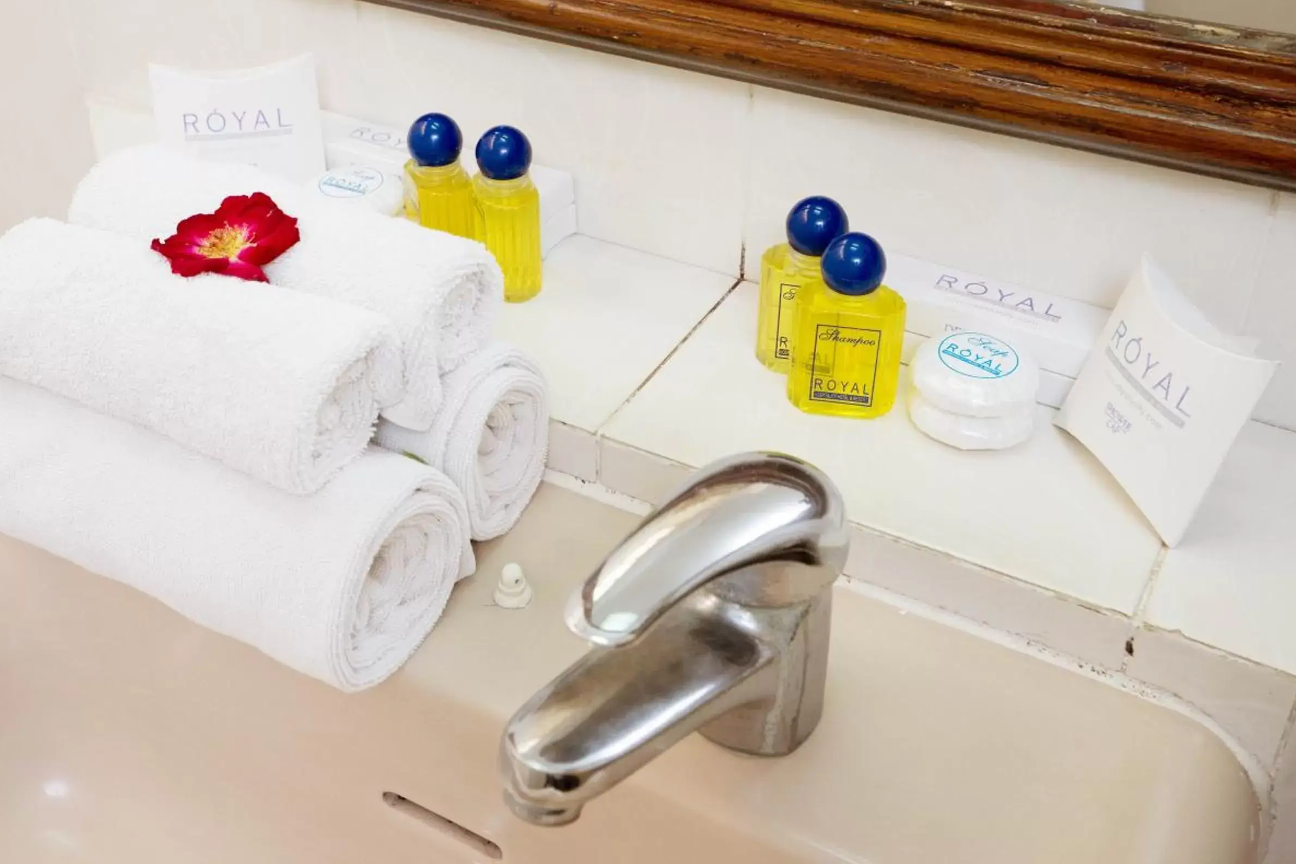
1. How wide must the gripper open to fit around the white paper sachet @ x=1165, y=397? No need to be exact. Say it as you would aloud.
seven centimetres
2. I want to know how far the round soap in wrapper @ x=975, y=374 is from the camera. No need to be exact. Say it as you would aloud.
eighty-three centimetres
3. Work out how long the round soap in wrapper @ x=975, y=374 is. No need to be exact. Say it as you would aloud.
five centimetres
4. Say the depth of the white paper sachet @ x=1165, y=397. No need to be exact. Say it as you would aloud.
seventy-nine centimetres
